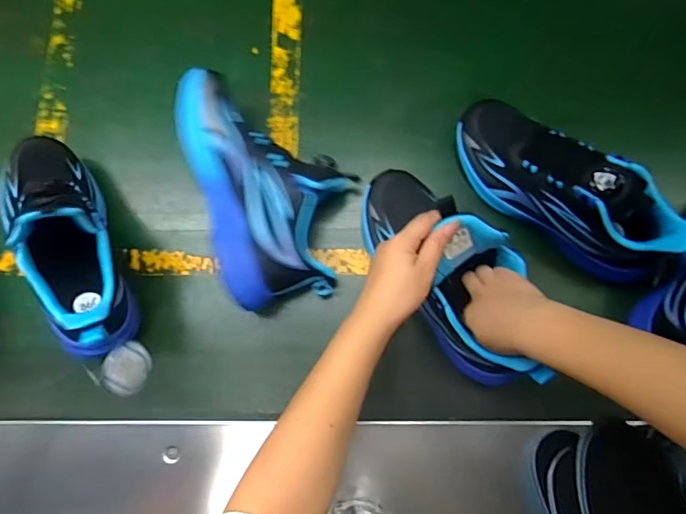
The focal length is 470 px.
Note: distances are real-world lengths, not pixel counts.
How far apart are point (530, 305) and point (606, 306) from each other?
0.914 ft

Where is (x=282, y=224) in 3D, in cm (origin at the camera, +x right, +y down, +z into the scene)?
(-6.3, -3.4, 49.3)

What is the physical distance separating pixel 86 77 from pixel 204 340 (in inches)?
15.18

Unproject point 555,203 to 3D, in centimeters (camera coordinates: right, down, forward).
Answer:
(22.4, -5.7, 48.6)

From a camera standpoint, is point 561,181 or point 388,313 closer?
point 388,313

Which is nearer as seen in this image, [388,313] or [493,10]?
[388,313]

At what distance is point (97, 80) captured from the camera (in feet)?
2.059

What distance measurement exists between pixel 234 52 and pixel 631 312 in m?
0.590

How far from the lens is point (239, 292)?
48.3cm

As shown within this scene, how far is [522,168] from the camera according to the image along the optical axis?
1.660ft

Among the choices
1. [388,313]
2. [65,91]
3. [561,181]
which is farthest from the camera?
[65,91]

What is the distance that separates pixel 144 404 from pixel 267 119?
1.218 ft

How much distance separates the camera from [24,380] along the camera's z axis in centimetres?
55.8

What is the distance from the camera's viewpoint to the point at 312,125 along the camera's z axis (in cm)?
59.6

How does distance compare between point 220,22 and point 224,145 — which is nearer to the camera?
point 224,145

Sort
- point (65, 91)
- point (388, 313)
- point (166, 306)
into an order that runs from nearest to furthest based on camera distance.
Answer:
point (388, 313)
point (166, 306)
point (65, 91)

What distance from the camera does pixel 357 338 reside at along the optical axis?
37.0 centimetres

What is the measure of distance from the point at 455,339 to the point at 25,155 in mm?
517

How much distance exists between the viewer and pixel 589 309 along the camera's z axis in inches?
25.19

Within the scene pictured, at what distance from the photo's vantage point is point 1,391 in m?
0.564

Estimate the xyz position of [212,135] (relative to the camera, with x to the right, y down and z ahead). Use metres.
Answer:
(-0.136, -0.127, 0.493)

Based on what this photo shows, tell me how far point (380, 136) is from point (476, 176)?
0.128 metres

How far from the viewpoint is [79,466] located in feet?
1.698
